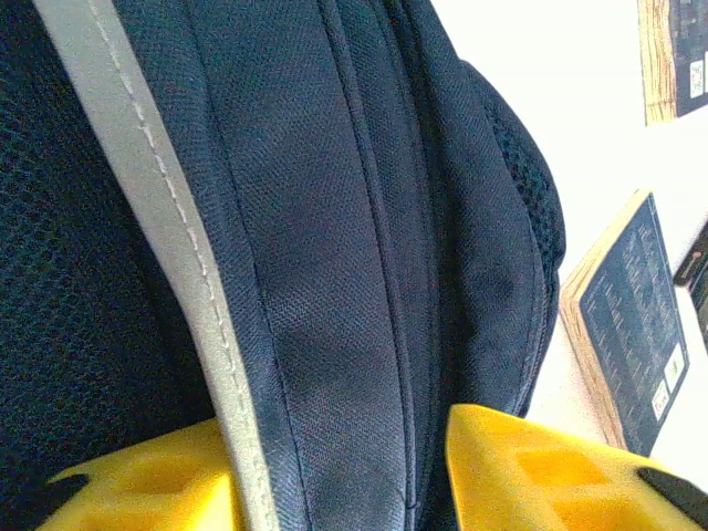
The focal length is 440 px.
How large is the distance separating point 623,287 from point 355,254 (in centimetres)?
27.8

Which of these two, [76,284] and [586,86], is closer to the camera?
[76,284]

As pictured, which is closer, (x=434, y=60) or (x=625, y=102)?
(x=434, y=60)

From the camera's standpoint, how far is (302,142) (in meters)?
0.09

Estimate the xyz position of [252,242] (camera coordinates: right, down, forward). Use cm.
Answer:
(-1.9, -0.4, 8.1)

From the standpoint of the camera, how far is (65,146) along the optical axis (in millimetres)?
71

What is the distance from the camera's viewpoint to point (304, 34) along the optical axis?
3.52 inches

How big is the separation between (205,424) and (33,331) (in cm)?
3.3

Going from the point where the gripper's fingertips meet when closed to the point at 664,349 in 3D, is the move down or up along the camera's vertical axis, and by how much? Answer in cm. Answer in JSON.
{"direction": "down", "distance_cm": 3.3}

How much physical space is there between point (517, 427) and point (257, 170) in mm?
67

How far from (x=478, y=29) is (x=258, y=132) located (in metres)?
0.18

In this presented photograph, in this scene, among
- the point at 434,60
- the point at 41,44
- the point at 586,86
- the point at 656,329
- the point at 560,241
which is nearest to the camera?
the point at 41,44

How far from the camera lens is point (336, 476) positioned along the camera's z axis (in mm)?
93

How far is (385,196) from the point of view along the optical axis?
0.11 meters

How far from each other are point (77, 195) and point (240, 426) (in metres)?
0.05

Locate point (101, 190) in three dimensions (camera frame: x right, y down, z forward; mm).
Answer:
(-44, -13, 74)

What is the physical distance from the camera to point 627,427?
31.9cm

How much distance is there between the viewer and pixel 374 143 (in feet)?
0.34

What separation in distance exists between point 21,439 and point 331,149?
2.99 inches

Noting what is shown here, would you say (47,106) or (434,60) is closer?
(47,106)

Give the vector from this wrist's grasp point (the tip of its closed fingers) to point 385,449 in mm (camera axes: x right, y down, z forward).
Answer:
(6, 9, 8)

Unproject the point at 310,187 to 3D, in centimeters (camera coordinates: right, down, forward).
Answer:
(-0.9, -1.6, 9.0)

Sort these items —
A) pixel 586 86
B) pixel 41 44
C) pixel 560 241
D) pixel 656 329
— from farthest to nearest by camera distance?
pixel 656 329, pixel 586 86, pixel 560 241, pixel 41 44

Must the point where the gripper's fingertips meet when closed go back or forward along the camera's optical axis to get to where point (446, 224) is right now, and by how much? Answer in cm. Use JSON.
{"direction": "forward", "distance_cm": 3.0}

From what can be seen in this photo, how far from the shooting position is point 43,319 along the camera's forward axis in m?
0.07

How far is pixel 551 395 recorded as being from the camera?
28.2 cm

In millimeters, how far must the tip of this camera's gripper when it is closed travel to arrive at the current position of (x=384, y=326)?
22
